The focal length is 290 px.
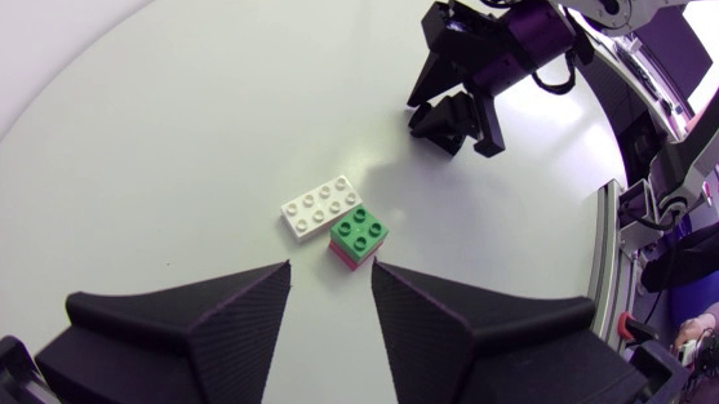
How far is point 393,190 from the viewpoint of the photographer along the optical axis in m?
0.284

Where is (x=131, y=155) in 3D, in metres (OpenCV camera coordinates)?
(-0.246, -0.049, 0.244)

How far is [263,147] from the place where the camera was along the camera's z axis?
277mm

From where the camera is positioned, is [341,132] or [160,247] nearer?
[160,247]

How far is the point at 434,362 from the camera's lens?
5.3 centimetres

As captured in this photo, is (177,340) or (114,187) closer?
(177,340)

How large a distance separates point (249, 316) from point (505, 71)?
252 mm

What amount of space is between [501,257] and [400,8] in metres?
0.445

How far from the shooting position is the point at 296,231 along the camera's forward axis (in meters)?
0.242

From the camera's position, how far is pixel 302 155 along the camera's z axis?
28.1 cm

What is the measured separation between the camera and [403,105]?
33.4 cm

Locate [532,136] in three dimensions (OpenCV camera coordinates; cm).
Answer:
(25.3, -9.1, 36.5)

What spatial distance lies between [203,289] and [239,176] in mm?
220

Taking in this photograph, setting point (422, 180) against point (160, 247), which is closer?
point (160, 247)

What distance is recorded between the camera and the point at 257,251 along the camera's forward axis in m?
0.236

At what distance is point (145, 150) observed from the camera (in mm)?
250

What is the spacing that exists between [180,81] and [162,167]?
12.7 centimetres

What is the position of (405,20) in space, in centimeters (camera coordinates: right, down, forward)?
(8.7, -30.8, 42.8)

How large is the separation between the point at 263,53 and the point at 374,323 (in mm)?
342

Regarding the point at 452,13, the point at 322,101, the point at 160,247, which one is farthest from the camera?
the point at 322,101

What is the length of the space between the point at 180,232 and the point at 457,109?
275mm

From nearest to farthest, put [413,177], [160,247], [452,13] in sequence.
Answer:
1. [452,13]
2. [160,247]
3. [413,177]

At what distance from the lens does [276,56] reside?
33.6 centimetres
